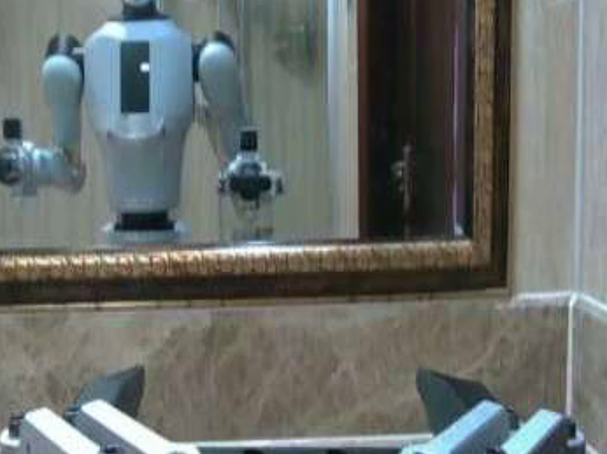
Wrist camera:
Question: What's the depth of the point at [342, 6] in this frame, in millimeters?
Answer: roughly 2027 millimeters

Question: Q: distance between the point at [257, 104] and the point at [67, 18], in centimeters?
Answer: roughly 94.6 centimeters

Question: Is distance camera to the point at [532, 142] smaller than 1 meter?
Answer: yes

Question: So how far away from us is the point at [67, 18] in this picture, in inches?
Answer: roughly 101.3 inches

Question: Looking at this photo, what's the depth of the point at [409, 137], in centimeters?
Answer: roughly 163.9 centimeters

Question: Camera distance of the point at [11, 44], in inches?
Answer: roughly 100.8 inches

